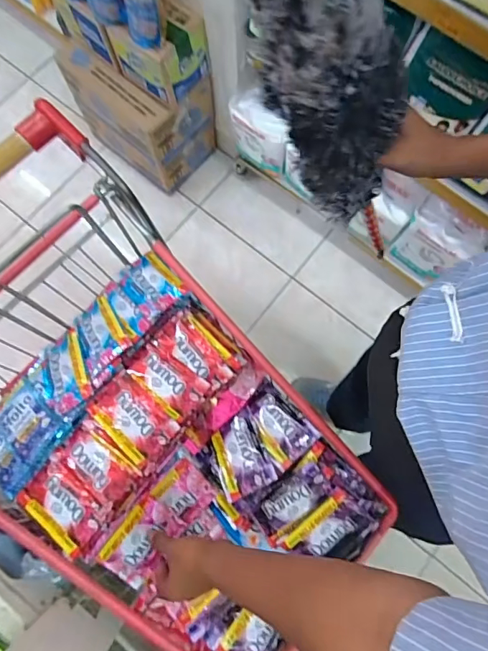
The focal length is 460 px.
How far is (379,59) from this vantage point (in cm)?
38.3

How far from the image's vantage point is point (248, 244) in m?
1.495

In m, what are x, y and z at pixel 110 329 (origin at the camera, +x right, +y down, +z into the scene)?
(-0.185, 0.003, 0.645)

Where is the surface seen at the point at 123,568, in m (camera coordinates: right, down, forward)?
(-0.161, 0.323, 0.645)

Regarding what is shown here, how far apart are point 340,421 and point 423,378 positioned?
0.910 metres

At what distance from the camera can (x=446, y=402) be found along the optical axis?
0.392 m

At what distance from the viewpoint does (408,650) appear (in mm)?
283

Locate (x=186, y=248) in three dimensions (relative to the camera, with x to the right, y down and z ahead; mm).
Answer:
(-183, -256, 1480)

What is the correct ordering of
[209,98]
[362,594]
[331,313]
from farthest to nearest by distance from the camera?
1. [331,313]
2. [209,98]
3. [362,594]

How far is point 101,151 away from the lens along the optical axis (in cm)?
161.1

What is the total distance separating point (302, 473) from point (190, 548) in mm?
174

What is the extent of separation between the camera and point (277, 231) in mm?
1488

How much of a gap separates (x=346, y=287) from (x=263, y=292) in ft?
0.892

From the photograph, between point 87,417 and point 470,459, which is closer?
point 470,459

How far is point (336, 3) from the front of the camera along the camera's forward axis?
0.306 metres

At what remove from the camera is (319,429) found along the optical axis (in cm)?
62.9

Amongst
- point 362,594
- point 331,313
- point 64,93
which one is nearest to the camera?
point 362,594

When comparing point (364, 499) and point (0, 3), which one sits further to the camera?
point (0, 3)

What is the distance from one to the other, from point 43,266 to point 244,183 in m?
1.047

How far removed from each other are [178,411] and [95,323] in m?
0.175

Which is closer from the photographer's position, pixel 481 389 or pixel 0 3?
pixel 481 389

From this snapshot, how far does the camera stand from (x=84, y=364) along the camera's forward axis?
64.0 centimetres

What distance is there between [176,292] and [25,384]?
0.851ft
